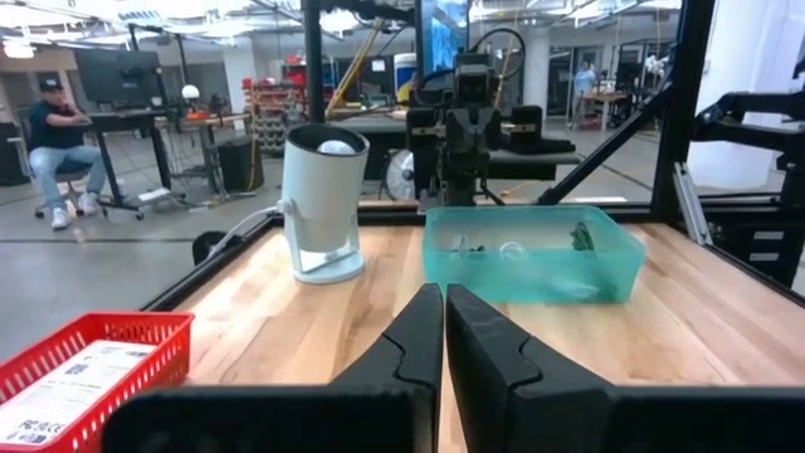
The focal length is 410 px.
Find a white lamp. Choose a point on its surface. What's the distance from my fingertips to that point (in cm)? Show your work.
Where the fingertips would meet: pixel (444, 303), depth ≈ 11.0 cm
White lamp: pixel (325, 149), depth ≈ 62.9 cm
Ahead = object depth − fingertip depth = 62.9 − 11.0 = 51.9 cm
Right of the fingertips ≈ -13.5 cm
Down from the fingertips ≈ -14.7 cm
Distance = √(ahead² + right² + down²) = √(51.9² + (-13.5)² + (-14.7)²) = 55.6 cm
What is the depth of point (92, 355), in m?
0.460
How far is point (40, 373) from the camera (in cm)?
43.2
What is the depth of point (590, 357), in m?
0.481
